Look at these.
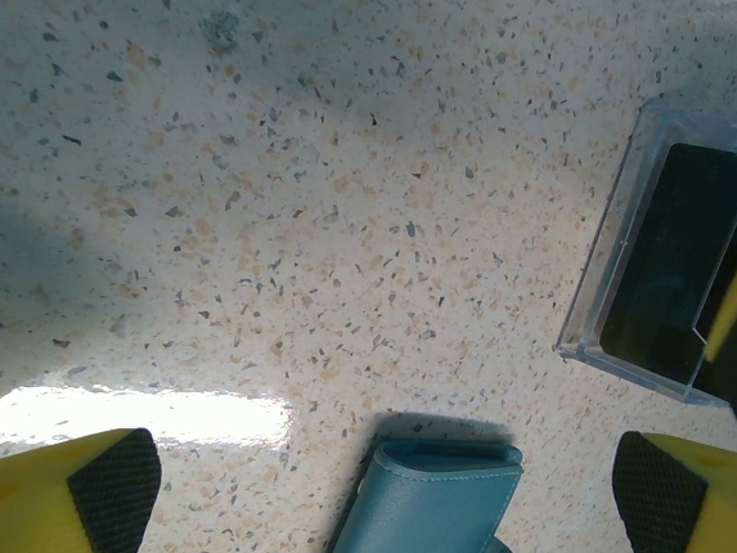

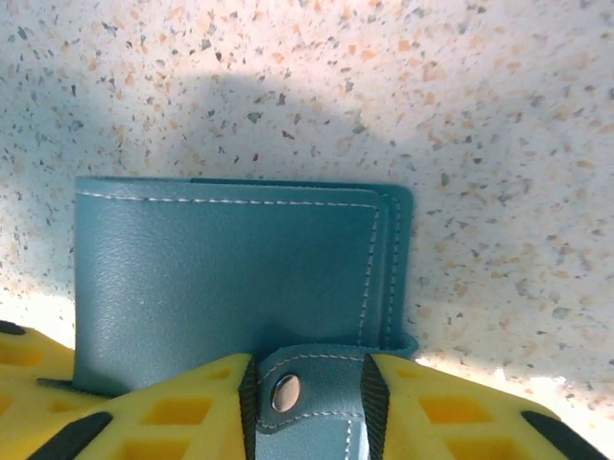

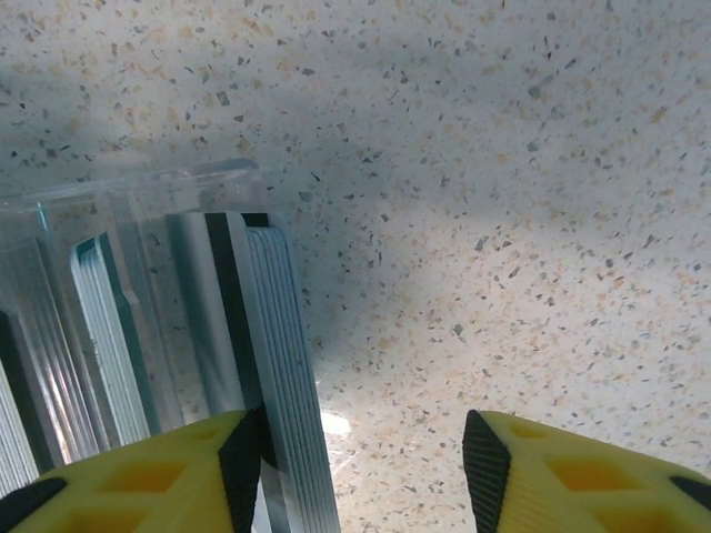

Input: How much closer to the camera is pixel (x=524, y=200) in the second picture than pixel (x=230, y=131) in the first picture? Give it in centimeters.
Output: 2.3
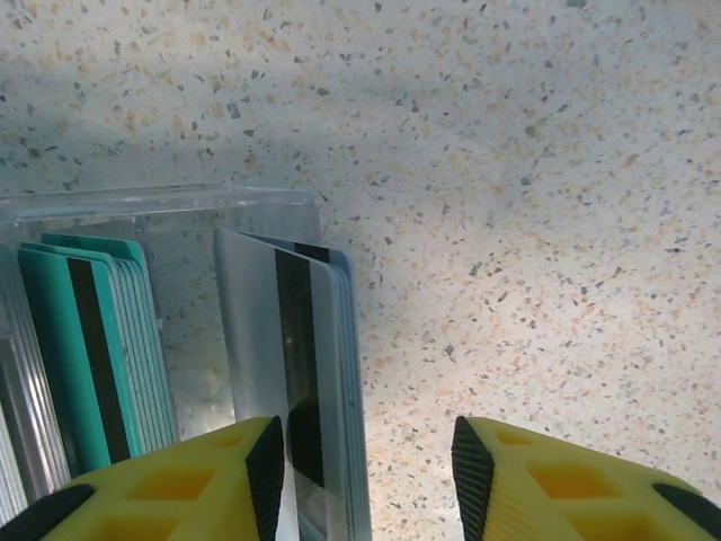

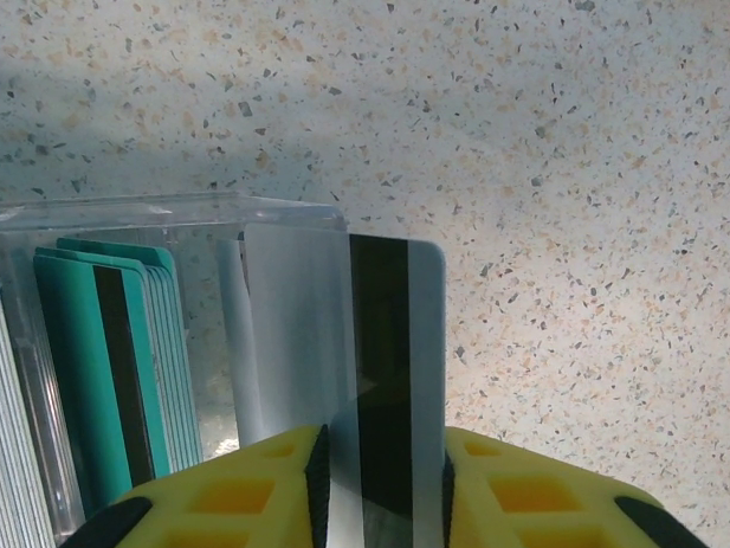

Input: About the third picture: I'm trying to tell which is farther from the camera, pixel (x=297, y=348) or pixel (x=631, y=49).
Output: pixel (x=631, y=49)
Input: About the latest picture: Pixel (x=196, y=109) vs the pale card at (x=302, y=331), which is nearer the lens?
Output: pale card at (x=302, y=331)
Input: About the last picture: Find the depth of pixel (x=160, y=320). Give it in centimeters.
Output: 9.5
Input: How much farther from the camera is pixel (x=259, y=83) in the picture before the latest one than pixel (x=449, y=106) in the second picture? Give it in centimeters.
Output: 4.1
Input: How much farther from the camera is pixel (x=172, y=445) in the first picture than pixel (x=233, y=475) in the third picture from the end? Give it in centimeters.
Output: 5.7
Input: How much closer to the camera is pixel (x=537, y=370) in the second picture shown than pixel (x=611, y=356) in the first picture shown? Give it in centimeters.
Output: 11.4
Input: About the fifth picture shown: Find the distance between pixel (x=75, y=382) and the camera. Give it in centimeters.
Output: 11.1
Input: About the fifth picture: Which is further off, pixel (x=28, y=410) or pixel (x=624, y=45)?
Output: pixel (x=624, y=45)
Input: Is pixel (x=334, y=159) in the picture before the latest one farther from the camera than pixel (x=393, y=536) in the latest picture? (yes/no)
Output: Yes.
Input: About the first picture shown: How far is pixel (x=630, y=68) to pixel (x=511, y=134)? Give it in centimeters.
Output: 6.2
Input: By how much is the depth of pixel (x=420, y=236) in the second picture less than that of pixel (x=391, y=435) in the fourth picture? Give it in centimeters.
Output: 6.8
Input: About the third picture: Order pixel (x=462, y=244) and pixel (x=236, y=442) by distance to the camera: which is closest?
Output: pixel (x=236, y=442)
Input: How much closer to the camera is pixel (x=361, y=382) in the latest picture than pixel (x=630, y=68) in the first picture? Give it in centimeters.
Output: 9.6
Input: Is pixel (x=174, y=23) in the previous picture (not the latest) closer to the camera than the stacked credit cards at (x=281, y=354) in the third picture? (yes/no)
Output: No.
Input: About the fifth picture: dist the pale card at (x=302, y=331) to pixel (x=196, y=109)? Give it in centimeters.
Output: 8.3
